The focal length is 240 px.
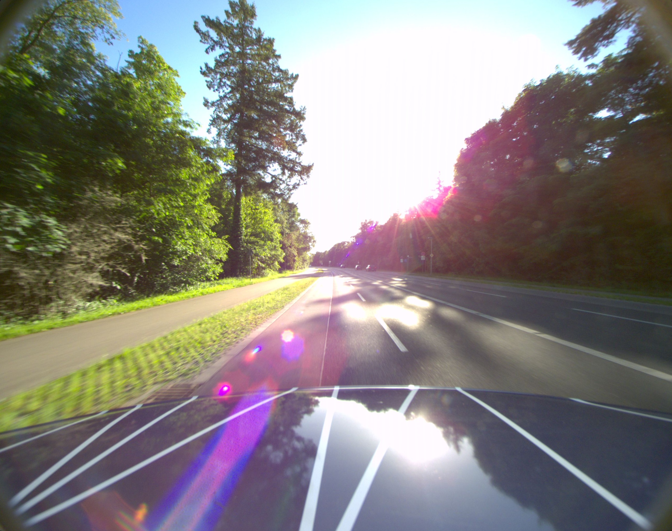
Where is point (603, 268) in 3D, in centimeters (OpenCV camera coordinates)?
(1650, 1, 1465)

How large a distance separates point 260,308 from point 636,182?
1804 cm

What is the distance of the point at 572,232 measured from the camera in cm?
1535

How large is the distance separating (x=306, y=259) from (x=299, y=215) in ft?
46.9

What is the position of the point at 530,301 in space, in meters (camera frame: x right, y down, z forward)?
(7.76, 1.33, 9.49)

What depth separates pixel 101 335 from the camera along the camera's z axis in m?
5.82

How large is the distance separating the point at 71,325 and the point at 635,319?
15263 millimetres

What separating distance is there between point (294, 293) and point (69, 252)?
9.13 meters

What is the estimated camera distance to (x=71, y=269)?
24.6ft

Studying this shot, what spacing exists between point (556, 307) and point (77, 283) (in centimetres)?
1563

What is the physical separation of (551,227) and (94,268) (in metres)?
27.9

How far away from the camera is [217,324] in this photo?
6.69m

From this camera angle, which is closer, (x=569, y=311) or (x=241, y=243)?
(x=569, y=311)

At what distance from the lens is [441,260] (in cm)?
3445

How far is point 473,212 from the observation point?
80.6 ft

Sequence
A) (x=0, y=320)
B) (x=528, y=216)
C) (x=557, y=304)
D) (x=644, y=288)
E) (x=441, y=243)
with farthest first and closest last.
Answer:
(x=441, y=243) > (x=528, y=216) > (x=644, y=288) > (x=557, y=304) > (x=0, y=320)

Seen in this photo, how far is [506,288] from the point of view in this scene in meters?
13.9

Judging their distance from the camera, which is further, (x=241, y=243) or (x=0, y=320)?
(x=241, y=243)

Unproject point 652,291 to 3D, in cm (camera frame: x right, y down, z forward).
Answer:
(1600, 118, 1199)

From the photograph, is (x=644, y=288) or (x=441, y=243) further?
(x=441, y=243)

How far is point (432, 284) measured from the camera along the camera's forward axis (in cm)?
1734

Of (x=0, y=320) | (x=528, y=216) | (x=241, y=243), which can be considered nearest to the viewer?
(x=0, y=320)

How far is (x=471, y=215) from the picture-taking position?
23.8 m
